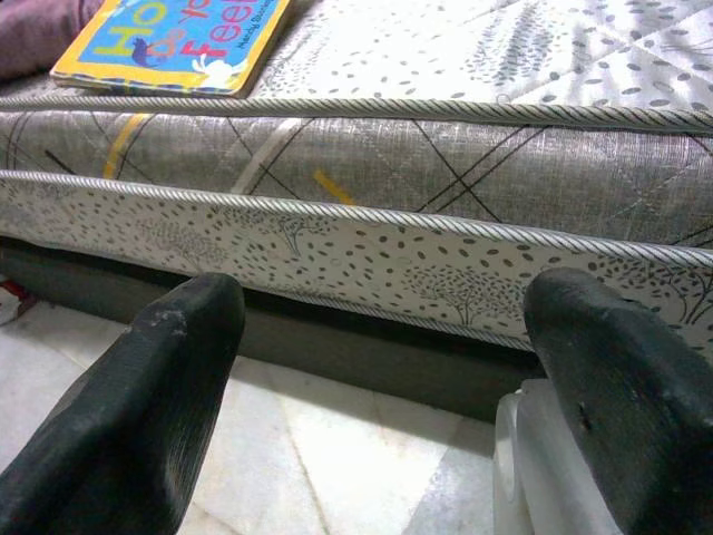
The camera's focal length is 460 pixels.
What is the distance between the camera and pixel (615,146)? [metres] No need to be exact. It's 0.23 m away.
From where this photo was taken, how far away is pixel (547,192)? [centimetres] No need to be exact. It's about 25 cm away.
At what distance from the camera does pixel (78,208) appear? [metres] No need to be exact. Estimated at 0.48 m.
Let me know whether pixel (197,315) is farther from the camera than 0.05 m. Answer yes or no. yes
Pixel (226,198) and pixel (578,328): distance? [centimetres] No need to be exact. Straight line: 32 cm.
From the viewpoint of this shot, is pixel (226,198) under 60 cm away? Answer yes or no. yes
